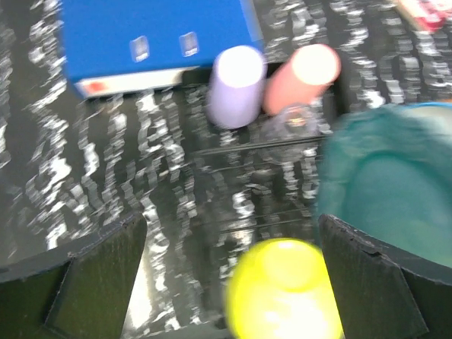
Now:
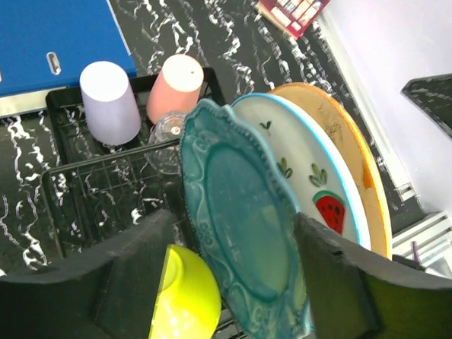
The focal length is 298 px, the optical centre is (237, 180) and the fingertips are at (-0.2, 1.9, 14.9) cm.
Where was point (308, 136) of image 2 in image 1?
out of view
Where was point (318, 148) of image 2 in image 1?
out of view
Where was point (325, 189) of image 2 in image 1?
out of view
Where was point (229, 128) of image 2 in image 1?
[424, 140]
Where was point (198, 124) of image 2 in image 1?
[368, 128]
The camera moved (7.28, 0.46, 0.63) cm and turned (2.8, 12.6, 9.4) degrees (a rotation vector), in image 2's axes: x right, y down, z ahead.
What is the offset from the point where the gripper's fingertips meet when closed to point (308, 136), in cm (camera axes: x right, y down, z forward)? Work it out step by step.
Match in image 1: out of view, so can't triangulate
Estimated depth ≈ 18.8 cm
Right of the camera = (x - centre x) × depth / focal length = (308 - 237) × 18.8 / 298 = 4.5 cm
Down from the camera = (y - centre y) × depth / focal length = (136 - 180) × 18.8 / 298 = -2.8 cm
From the fingertips = (right, down, depth) - fingertips = (4.5, -2.8, 18.8) - (-0.2, 1.9, 14.9) = (4.7, -4.7, 3.9) cm
If I closed now, would that point be between the fingertips? no
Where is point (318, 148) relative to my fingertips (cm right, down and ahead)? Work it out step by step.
Match in image 1: out of view, so can't triangulate
Estimated depth ≈ 18.3 cm
Right of the camera = (x - centre x) × depth / focal length = (318 - 237) × 18.3 / 298 = 5.0 cm
Down from the camera = (y - centre y) × depth / focal length = (148 - 180) × 18.3 / 298 = -2.0 cm
From the fingertips = (right, down, depth) - fingertips = (5.0, -2.0, 18.3) - (-0.2, 1.9, 14.9) = (5.2, -3.9, 3.4) cm
If I closed now, would that point be between the fingertips? no
